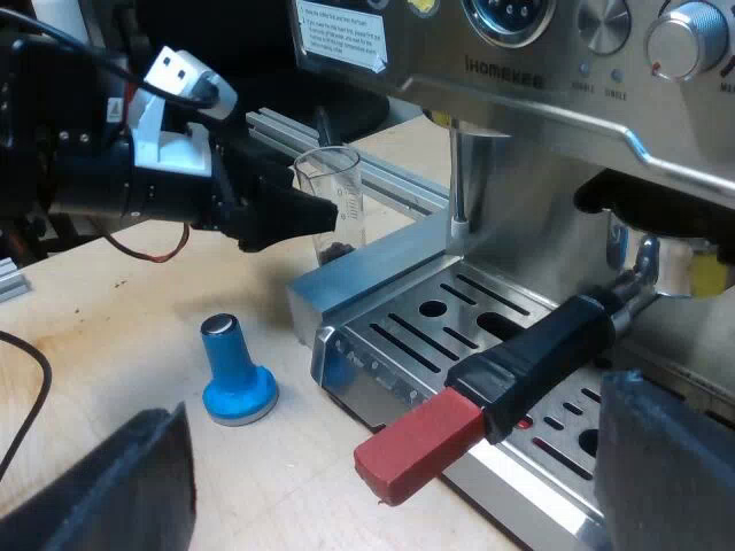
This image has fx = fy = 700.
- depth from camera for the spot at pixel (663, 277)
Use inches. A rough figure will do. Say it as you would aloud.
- twelve inches
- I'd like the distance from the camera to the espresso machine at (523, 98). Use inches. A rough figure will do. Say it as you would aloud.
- ten inches
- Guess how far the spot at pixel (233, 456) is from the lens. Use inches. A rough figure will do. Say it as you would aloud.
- eighteen inches
